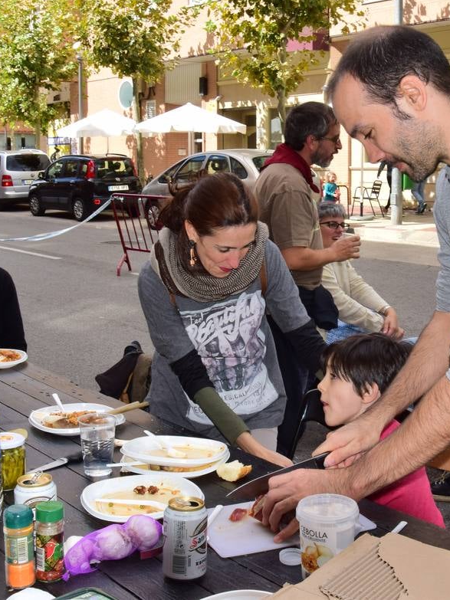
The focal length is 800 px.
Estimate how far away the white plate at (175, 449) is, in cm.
258.8
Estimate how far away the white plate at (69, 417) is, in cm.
293.9
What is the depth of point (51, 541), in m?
1.76
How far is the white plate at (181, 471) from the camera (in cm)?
245.5
